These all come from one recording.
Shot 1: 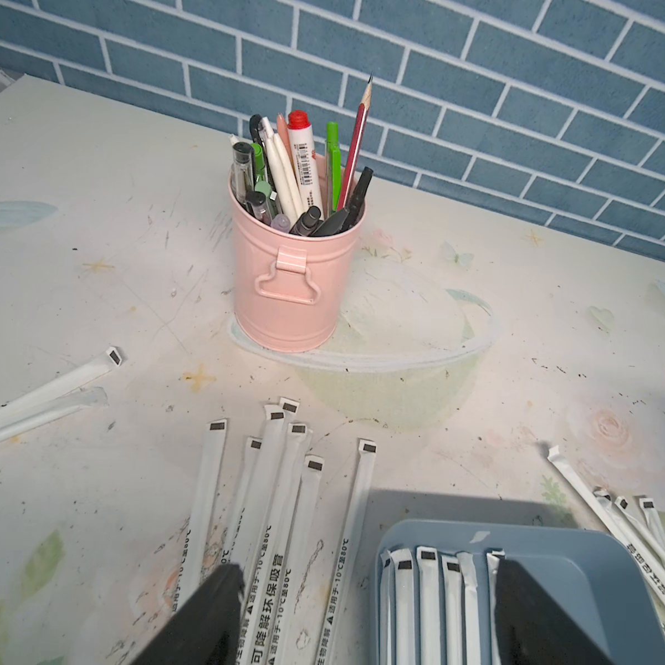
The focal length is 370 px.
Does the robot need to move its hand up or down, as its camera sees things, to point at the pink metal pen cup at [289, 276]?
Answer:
up
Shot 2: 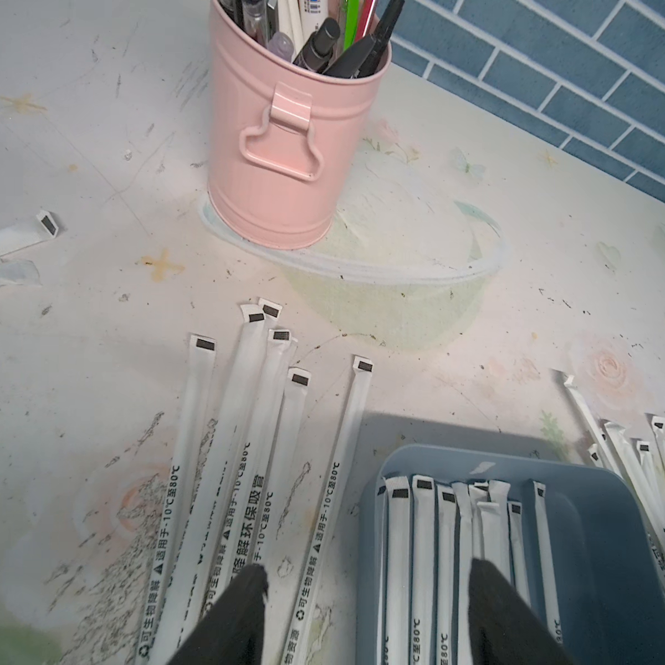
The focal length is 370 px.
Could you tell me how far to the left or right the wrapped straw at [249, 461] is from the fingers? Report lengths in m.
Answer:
left by 0.063 m
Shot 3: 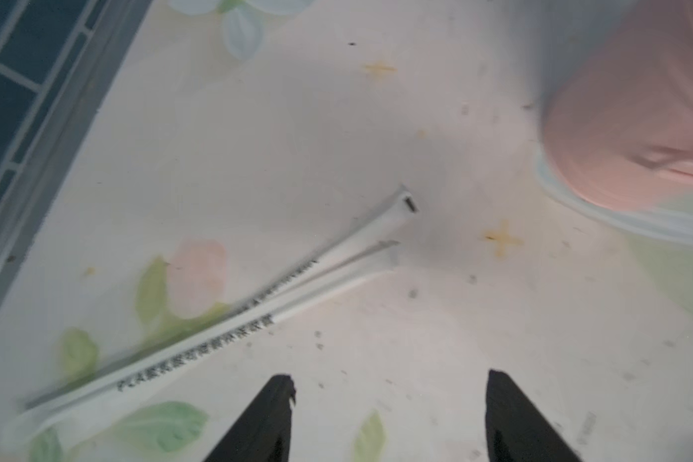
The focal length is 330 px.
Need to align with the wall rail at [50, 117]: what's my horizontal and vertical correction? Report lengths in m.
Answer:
left by 0.248 m / up by 0.021 m
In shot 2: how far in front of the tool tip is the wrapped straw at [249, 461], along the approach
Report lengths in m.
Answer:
0.095 m
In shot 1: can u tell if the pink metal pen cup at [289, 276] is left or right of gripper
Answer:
left
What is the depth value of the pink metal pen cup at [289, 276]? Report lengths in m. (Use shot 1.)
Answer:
0.252 m
